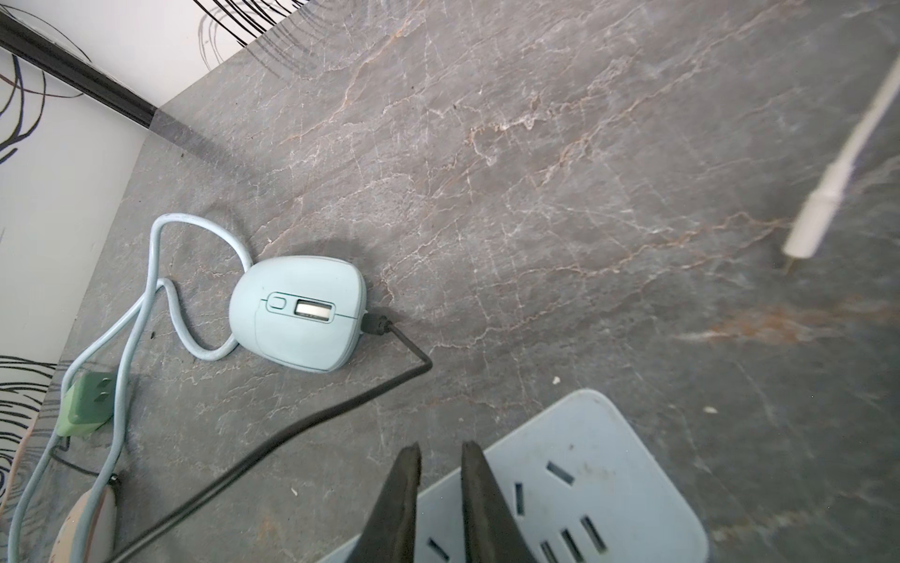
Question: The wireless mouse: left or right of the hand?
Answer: left

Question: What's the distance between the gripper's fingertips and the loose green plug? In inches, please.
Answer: 14.7 inches

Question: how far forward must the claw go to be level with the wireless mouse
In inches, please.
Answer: 2.9 inches

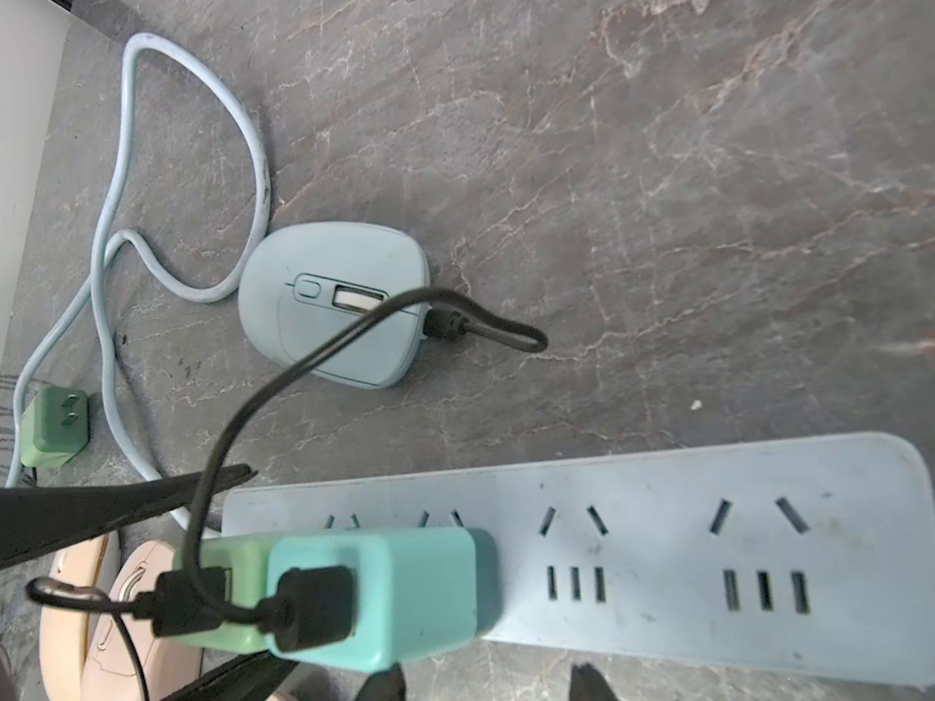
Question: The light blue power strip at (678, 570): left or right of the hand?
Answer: right

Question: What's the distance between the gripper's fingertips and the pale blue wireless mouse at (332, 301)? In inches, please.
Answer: 5.4 inches

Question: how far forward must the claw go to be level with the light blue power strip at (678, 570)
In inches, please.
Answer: 1.1 inches

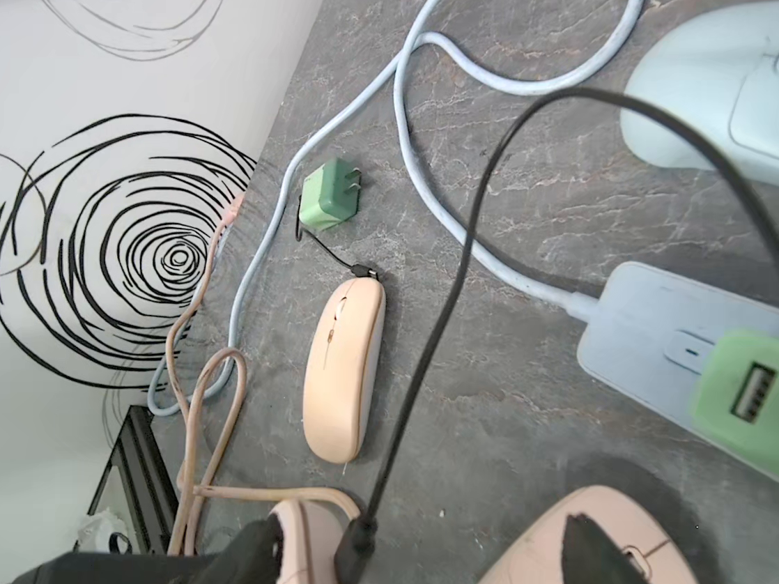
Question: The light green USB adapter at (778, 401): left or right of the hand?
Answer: right

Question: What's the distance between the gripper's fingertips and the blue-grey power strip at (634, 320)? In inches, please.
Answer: 4.5 inches

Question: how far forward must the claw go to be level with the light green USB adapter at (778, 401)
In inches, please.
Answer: 0.6 inches

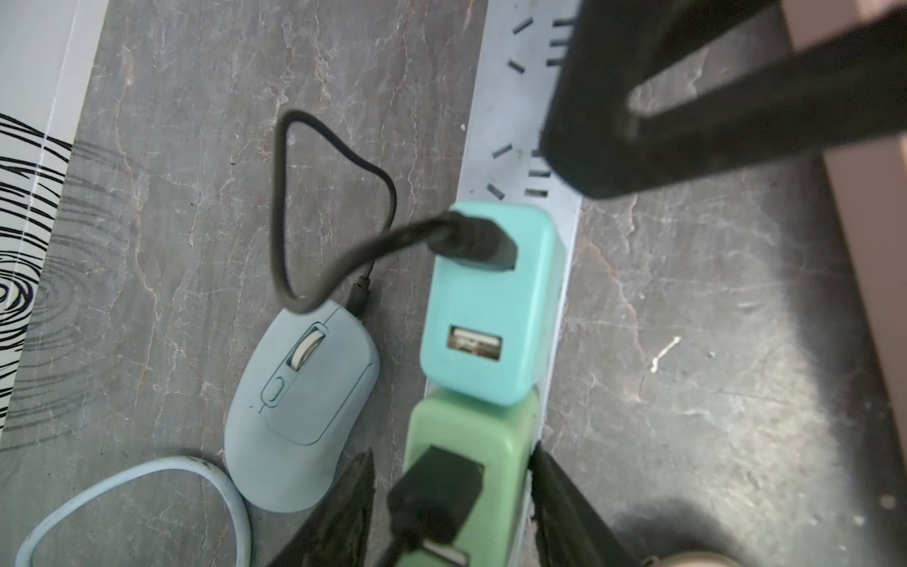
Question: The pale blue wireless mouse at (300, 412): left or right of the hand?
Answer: left

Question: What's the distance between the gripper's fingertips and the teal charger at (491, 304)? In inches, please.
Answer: 2.1 inches

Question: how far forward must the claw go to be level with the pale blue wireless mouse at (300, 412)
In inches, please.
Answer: 1.4 inches

